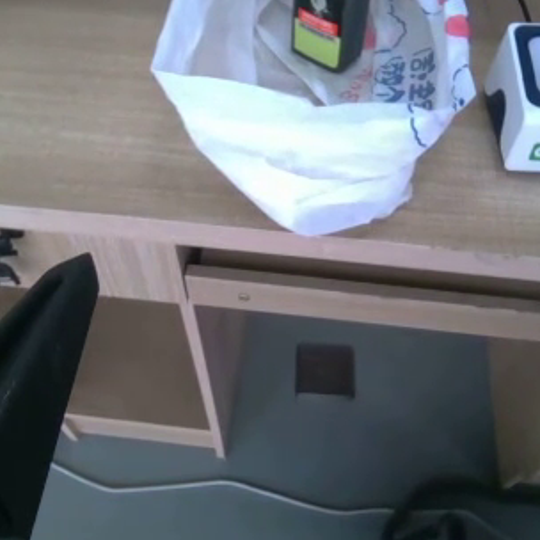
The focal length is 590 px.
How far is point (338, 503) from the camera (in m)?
1.032
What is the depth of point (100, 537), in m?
1.005
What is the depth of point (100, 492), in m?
1.044
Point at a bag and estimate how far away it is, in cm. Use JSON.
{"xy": [311, 134], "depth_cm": 40.6}
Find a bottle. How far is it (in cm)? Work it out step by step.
Position in the image: (331, 9)
Opposite edges: (294, 13), (367, 19)
Size in the image = sqrt((367 - 294)**2 + (19 - 13)**2) = 73 px
Real size ~ 6.5 cm
Depth = focal length * real size / size in the image = 590 * 6.5 / 73 = 52.5 cm
